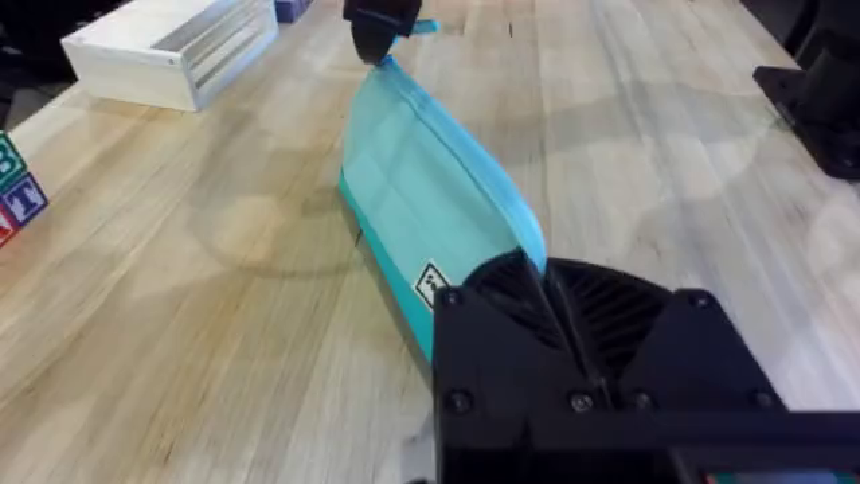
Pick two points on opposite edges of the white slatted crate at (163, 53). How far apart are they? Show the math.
Real size ≈ 18.9 cm
Edges: (67, 55), (258, 55)
Size in the image = 258 - 67 = 191 px
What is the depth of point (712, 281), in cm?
33.7
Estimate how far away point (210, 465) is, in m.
0.225
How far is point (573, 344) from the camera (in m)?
0.129
